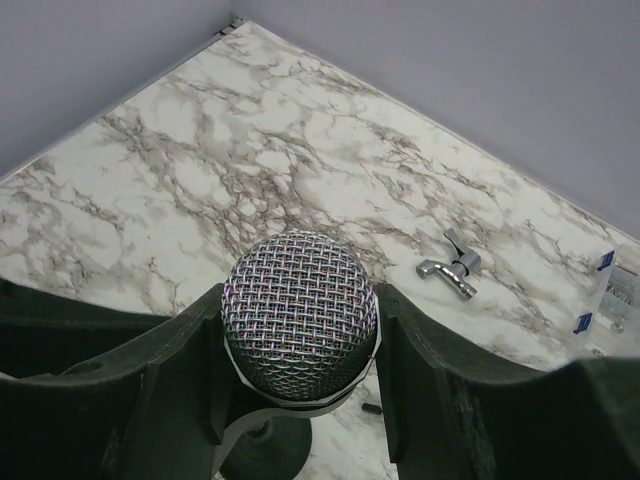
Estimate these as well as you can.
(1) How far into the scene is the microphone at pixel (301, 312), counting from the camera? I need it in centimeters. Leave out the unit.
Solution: 10.6
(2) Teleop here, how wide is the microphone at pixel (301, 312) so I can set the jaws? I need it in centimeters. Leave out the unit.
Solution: 4.5
